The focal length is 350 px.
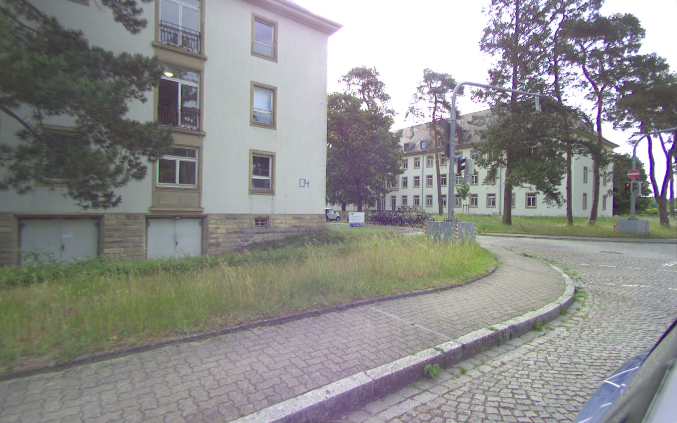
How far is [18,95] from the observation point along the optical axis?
6342 millimetres

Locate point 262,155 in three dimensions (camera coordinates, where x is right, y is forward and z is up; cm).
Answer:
(-381, 1874, 268)

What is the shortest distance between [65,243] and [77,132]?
6.71 metres

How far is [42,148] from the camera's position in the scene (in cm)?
765

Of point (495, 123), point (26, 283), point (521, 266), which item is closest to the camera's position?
point (26, 283)

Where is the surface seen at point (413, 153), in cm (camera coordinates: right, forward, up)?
(1512, 6673, 983)

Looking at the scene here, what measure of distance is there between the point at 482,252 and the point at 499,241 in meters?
7.78

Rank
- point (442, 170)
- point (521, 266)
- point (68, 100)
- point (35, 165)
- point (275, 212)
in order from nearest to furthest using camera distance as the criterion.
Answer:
point (68, 100)
point (35, 165)
point (521, 266)
point (275, 212)
point (442, 170)

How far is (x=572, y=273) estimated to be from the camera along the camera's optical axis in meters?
9.27

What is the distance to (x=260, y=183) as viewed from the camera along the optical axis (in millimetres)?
21819

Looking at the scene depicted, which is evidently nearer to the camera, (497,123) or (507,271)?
(507,271)

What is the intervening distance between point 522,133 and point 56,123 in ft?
87.5

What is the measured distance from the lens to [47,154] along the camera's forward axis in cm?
759

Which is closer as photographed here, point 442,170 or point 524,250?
point 524,250

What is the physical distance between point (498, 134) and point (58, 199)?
25.7 metres

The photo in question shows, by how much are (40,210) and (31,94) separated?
357 inches

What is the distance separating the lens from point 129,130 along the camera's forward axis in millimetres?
10156

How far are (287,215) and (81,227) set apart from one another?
30.6 ft

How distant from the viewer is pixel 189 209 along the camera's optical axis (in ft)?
53.6

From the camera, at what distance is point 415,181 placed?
6644 centimetres

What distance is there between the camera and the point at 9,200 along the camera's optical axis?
12610 millimetres

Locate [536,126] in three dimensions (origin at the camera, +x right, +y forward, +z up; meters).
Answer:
(15.71, 27.10, 6.05)

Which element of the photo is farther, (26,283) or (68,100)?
(68,100)
